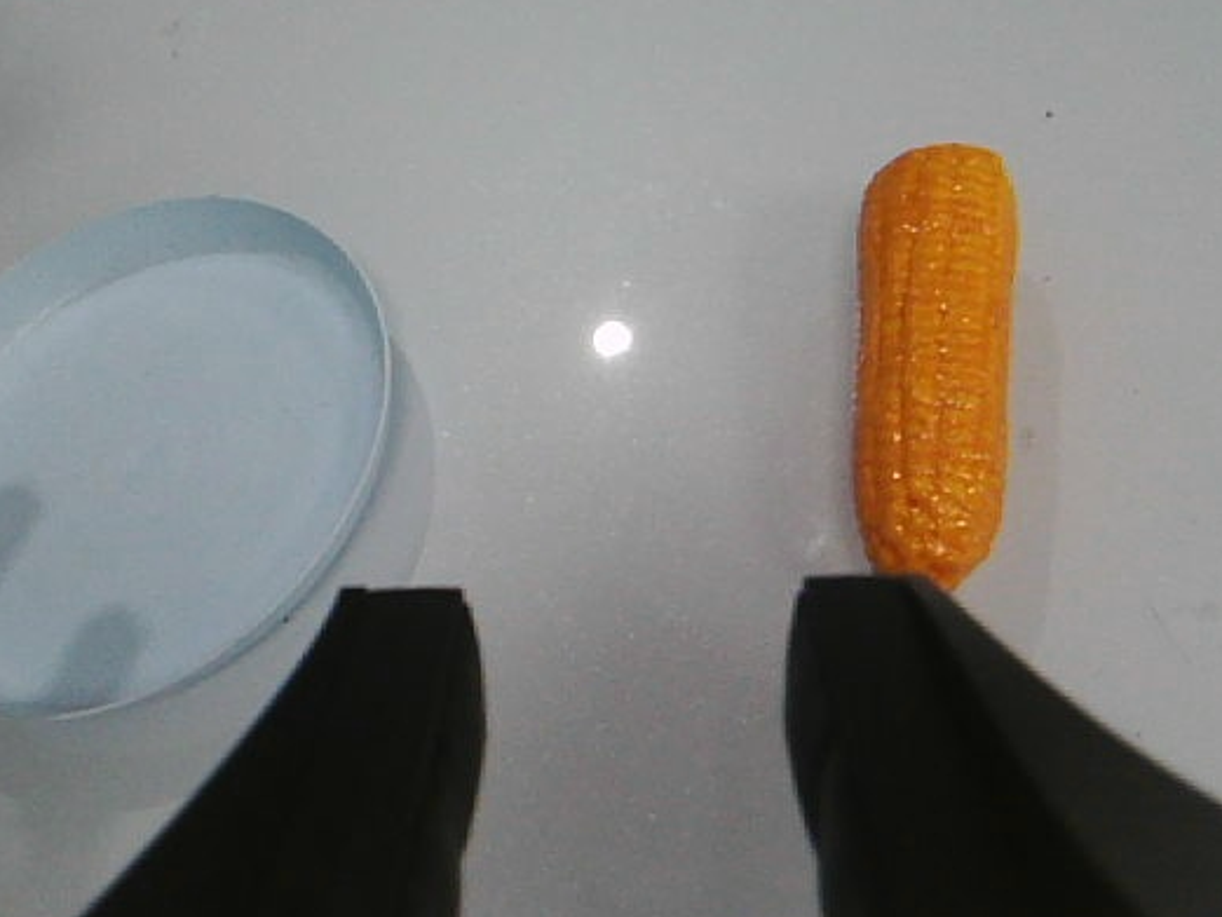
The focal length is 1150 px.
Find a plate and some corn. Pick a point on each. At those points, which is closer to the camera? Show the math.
Plate: at (123, 465), depth ≈ 38.7 cm
Corn: at (939, 205), depth ≈ 32.0 cm
Comparison: 32.0 < 38.7
Answer: corn
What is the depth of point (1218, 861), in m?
0.071
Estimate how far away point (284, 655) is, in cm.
34.3
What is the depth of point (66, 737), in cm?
34.4
